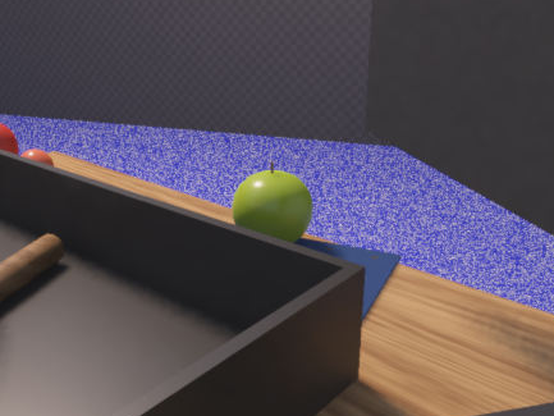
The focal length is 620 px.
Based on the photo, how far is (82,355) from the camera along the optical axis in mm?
390

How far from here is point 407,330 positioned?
430 mm

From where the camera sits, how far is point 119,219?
1.562ft

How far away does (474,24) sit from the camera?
1.108 feet
